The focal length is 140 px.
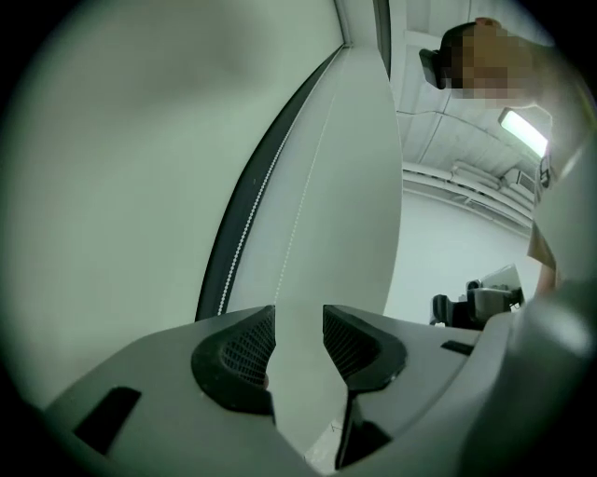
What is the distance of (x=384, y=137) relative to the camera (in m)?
0.22

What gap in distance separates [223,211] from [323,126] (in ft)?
0.95

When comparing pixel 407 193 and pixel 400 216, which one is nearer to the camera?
pixel 400 216

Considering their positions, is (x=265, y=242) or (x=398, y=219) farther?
(x=265, y=242)

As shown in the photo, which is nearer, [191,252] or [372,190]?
[191,252]

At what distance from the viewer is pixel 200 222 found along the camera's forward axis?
17.7cm

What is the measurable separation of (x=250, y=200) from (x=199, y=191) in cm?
9.3

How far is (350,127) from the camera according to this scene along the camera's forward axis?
254mm

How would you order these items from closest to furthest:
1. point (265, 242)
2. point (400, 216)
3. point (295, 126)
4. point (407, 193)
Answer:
1. point (400, 216)
2. point (265, 242)
3. point (295, 126)
4. point (407, 193)

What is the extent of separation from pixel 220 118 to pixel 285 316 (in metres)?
0.31

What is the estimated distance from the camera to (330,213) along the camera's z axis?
221 millimetres

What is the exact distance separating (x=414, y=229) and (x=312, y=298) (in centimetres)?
199.9

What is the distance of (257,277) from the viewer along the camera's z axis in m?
0.23

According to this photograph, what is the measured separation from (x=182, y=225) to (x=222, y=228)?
68 millimetres

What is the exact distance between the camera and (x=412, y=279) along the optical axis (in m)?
1.42

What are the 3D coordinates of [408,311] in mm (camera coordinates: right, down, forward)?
(1296, 886, 1338)

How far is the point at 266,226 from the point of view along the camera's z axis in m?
0.25

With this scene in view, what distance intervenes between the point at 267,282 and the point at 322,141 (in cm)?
30.3

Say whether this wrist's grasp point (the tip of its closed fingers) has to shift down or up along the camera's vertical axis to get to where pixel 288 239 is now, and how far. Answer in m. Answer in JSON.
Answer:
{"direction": "up", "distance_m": 0.050}

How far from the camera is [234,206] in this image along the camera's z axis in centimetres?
22.4

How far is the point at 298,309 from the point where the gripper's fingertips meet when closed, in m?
0.10

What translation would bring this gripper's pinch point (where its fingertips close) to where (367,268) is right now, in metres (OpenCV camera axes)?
(0.087, -0.010, 0.073)

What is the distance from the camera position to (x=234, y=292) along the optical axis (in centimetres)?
24.0

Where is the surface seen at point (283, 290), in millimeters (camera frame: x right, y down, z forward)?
(-26, 82, 214)

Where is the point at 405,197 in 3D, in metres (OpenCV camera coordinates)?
(1.463, -0.569, 1.661)

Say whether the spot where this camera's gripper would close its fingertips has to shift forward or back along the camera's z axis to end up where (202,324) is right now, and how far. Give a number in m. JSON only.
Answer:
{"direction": "back", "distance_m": 0.050}

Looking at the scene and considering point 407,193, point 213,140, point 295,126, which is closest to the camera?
point 213,140
